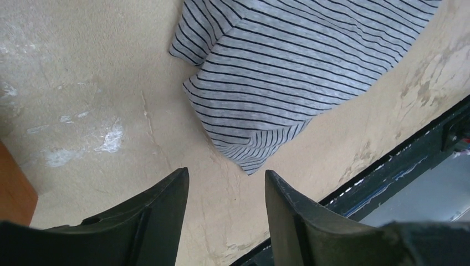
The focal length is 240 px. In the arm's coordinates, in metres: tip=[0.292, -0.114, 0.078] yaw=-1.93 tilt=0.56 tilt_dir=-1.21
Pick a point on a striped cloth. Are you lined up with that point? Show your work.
Striped cloth: pixel (289, 55)
Where the gripper would land: (193, 127)
Offset right in the picture ≈ 0.062 m
Offset up in the picture ≈ 0.062 m
Picture right, in the arm's axes = (cos(yaw), sin(yaw)) = (cos(-1.93), sin(-1.93)) = (-0.352, -0.936)
Picture up, in the arm's axes = (-sin(yaw), cos(yaw)) = (0.936, -0.352)
Move = offset right × picture right + offset up × picture up = 0.062 × (-0.352, -0.936) + 0.062 × (0.936, -0.352) = (0.036, -0.080) m
Goal = tip + move = (0.292, -0.114) + (0.036, -0.080) = (0.328, -0.194) m
Length of the move = √(0.036² + (-0.080)²) = 0.088 m
Lined up (within 0.02 m)? 0.088 ≥ 0.02, so no
